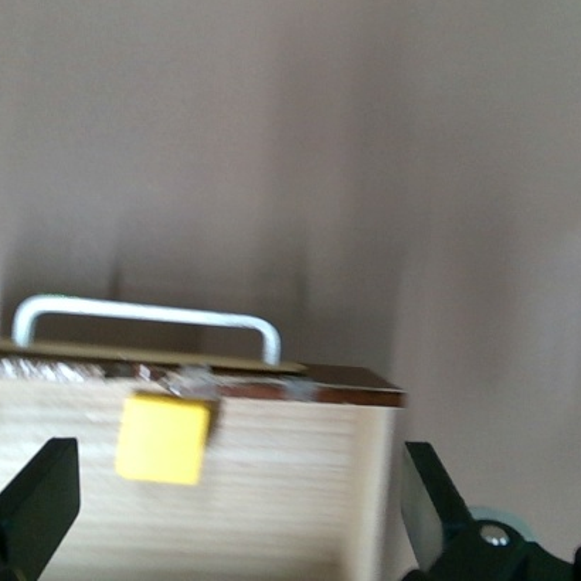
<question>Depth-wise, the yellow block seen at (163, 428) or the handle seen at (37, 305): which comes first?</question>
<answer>The yellow block.</answer>
